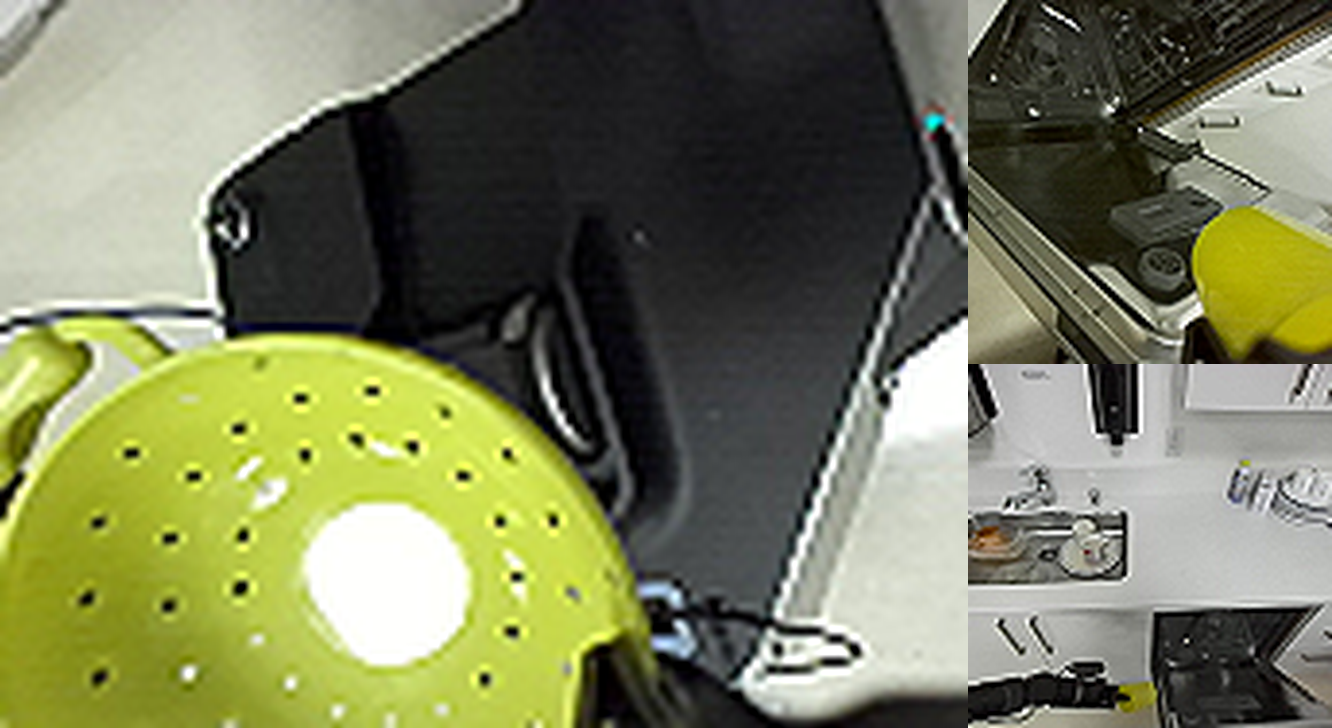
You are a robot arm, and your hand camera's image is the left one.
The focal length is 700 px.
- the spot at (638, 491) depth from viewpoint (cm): 46.3
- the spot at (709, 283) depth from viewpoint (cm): 45.1
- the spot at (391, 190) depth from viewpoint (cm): 66.5
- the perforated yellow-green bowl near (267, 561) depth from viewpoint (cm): 15.5
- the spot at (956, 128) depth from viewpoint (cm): 60.9
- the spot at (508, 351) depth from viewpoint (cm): 42.4
